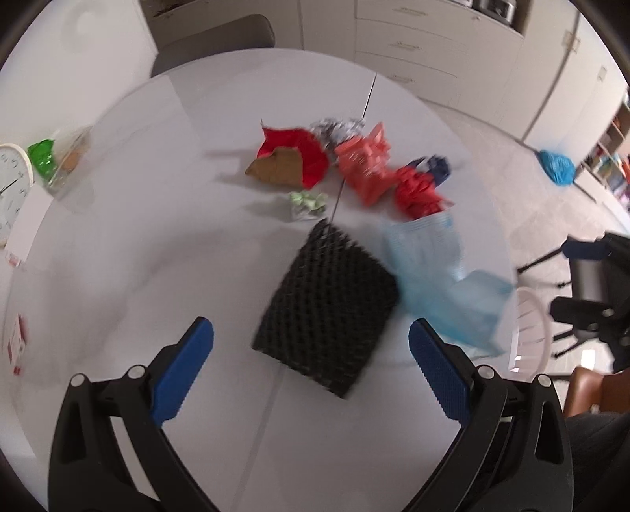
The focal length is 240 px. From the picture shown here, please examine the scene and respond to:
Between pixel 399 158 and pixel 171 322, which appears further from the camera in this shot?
pixel 399 158

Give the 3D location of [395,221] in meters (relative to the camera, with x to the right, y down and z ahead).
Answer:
(0.091, -0.038, 0.249)

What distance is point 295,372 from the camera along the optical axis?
0.645ft

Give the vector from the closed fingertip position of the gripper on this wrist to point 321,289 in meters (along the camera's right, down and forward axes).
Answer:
(0.008, -0.009, 0.066)

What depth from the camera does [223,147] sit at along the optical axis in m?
0.310

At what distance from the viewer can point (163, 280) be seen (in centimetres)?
23.5

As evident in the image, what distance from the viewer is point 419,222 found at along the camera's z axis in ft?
0.690

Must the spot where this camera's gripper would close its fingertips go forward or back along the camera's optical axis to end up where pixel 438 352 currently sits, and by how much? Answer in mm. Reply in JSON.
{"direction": "back", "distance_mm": 47}

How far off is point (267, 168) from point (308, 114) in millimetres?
155

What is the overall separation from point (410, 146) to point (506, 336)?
275 millimetres

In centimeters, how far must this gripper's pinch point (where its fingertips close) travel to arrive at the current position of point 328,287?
6.8

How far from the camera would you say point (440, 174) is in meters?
0.236

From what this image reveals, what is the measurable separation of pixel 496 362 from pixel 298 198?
0.274 meters

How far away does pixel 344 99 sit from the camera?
1.133 feet

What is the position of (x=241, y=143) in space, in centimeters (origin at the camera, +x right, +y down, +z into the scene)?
(-9.9, -16.2, 31.0)

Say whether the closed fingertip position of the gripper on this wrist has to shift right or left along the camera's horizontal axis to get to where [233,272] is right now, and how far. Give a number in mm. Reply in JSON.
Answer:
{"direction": "left", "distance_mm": 77}

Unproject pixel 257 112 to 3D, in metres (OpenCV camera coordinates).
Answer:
(-0.087, -0.239, 0.342)

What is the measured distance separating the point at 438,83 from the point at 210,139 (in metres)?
1.878

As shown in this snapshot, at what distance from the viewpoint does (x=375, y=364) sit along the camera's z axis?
196mm

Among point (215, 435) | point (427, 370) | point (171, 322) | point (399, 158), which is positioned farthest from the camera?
point (399, 158)

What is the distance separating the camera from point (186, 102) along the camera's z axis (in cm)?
38.6

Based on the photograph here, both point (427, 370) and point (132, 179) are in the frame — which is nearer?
point (427, 370)

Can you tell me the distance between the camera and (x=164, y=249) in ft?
0.820

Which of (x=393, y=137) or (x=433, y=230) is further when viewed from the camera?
(x=393, y=137)

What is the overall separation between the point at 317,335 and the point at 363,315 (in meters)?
0.041

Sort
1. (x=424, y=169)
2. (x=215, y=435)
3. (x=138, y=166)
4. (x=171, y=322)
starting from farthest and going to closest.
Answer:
1. (x=138, y=166)
2. (x=424, y=169)
3. (x=171, y=322)
4. (x=215, y=435)

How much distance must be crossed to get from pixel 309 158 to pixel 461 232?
0.194m
